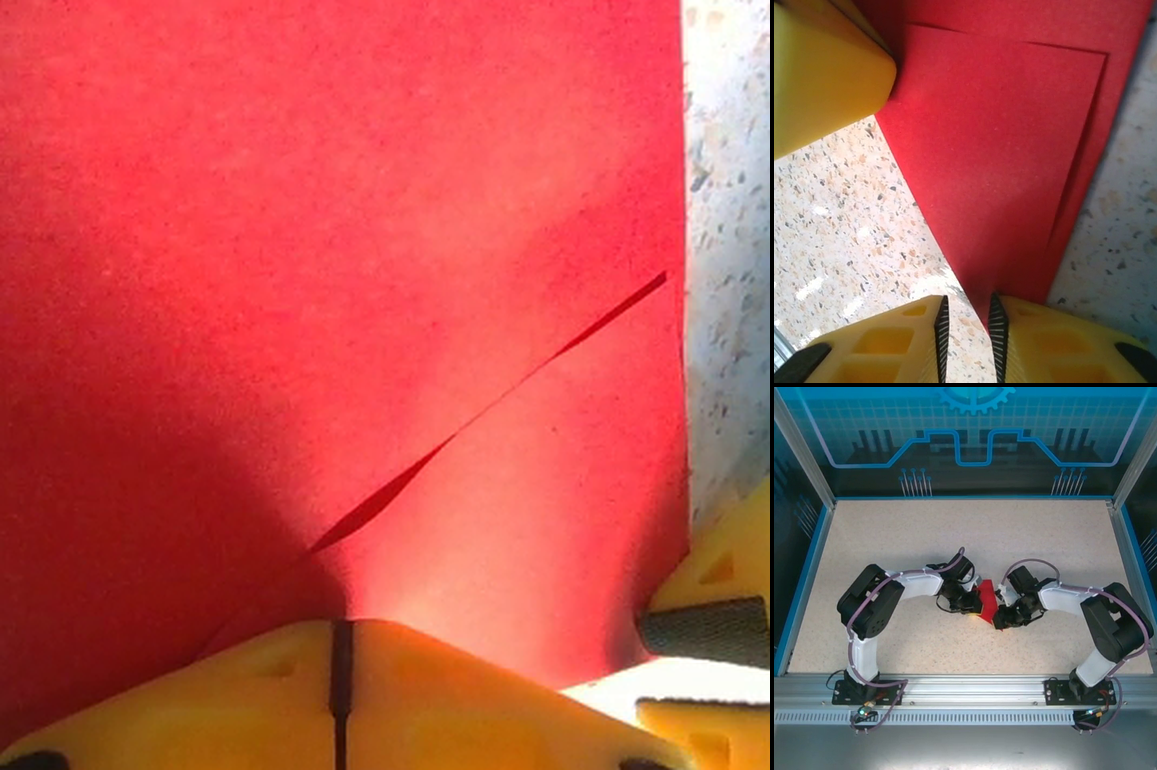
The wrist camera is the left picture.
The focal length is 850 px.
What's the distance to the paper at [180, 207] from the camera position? Roughly 6.2 cm from the viewpoint.
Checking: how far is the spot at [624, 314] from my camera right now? Approximately 10.4 cm.
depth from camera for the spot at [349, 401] 8.1 cm, roughly.
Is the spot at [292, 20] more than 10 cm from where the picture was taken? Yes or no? no
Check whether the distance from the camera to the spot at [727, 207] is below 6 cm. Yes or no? no
